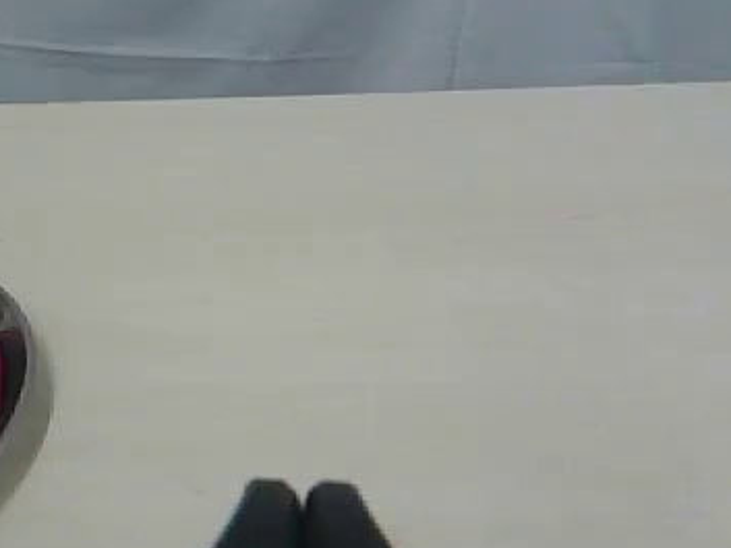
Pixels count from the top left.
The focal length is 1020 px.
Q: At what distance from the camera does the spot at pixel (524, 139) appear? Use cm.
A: 62.2 cm
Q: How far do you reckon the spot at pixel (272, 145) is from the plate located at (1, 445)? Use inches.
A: 12.0 in
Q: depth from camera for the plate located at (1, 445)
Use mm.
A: 365 mm
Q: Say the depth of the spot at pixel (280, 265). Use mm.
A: 509 mm
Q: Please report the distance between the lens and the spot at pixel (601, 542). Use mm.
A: 359 mm
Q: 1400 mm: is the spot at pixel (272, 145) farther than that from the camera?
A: No
